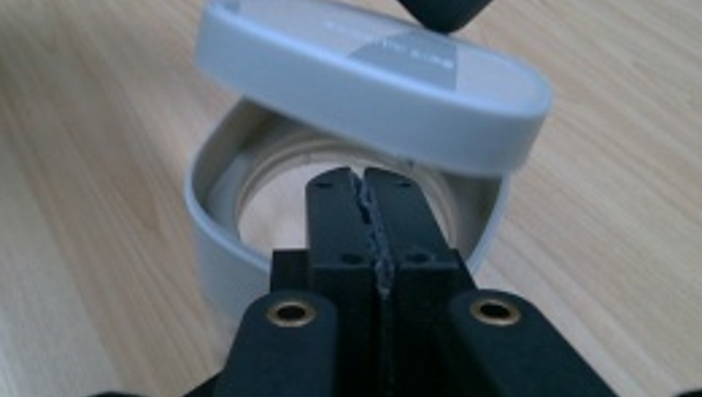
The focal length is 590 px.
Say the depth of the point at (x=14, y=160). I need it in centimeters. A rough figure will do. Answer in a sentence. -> In camera coordinates, the point at (x=14, y=160) has a depth of 27 cm.
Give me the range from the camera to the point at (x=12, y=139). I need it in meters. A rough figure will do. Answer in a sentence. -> Relative to the camera, the point at (x=12, y=139) sits at a depth of 0.28 m.
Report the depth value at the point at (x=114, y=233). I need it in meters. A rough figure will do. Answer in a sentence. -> The range from the camera to the point at (x=114, y=233) is 0.25 m.
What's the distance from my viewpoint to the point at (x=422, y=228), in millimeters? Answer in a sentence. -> From the lens, the point at (x=422, y=228) is about 90 mm away.
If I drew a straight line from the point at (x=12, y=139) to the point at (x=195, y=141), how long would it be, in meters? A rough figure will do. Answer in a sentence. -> The estimated distance from the point at (x=195, y=141) to the point at (x=12, y=139) is 0.09 m.
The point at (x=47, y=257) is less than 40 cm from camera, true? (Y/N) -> Y
